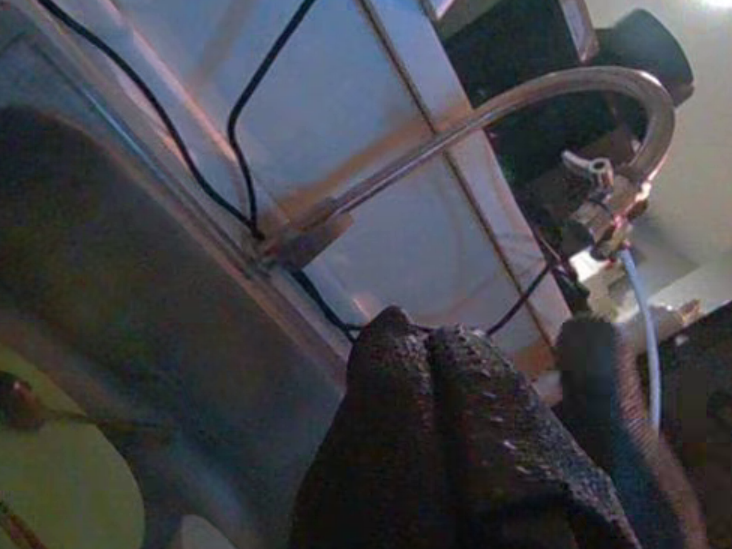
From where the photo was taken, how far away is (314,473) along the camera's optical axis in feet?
0.22

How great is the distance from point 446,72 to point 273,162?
0.17 meters

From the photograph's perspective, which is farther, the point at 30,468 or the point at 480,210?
the point at 480,210

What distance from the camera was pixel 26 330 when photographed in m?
0.45

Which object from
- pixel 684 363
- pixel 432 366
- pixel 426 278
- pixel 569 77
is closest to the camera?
pixel 432 366

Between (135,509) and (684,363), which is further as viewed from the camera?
(684,363)

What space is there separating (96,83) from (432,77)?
25.9cm

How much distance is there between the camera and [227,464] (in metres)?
0.57

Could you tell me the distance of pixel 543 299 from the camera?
0.67 m

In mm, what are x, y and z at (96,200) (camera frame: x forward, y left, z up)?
(424, 189, 52)

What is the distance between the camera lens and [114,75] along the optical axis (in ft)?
1.52

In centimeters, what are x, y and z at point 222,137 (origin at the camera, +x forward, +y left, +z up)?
(52.1, 12.3, 11.7)

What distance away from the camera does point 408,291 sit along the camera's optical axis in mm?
679

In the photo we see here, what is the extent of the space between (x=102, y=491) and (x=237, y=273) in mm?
195

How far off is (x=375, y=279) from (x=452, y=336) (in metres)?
0.58

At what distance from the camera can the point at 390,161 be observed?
569 millimetres

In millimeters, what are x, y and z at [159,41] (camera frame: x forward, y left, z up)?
(477, 161, 182)

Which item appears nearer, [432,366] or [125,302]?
[432,366]

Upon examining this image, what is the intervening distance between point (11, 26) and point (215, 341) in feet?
0.90

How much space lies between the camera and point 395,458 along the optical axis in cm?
6.2

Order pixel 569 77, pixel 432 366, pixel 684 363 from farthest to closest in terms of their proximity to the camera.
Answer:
pixel 684 363
pixel 569 77
pixel 432 366

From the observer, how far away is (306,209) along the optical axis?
0.58m

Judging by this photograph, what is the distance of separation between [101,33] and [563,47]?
0.41m
